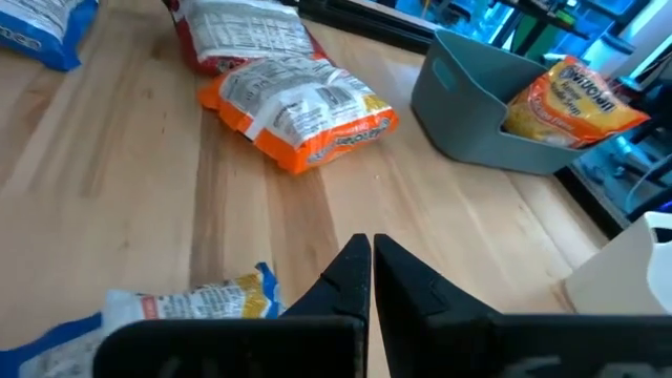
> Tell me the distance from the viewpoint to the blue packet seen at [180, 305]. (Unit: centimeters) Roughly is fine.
Roughly 13 cm.
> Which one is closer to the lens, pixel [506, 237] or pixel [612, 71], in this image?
Pixel [506, 237].
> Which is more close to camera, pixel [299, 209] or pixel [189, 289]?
Pixel [189, 289].
